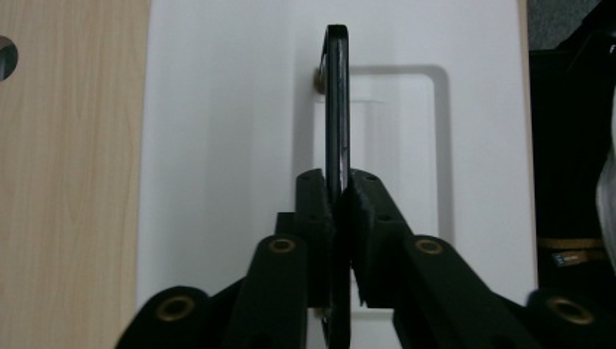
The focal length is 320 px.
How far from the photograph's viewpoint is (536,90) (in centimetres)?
36.7

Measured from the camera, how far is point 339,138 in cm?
11.4

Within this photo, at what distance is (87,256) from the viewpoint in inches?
11.67

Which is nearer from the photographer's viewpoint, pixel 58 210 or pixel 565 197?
pixel 58 210

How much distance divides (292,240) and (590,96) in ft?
1.429

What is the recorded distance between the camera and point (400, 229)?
8.0cm

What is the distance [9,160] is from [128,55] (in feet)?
0.515

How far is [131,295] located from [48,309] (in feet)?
0.271

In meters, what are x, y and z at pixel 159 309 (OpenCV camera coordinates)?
(-0.028, 0.025, 0.058)

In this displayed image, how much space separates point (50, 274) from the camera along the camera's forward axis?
11.74 inches

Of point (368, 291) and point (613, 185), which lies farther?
point (613, 185)

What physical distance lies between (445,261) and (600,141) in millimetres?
400

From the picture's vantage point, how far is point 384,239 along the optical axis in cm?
8.0

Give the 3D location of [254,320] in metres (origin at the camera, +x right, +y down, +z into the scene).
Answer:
(-0.009, 0.025, 0.053)

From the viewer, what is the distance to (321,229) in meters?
0.081

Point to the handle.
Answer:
[334, 109]

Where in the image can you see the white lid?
(225, 146)

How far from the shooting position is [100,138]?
0.304 metres
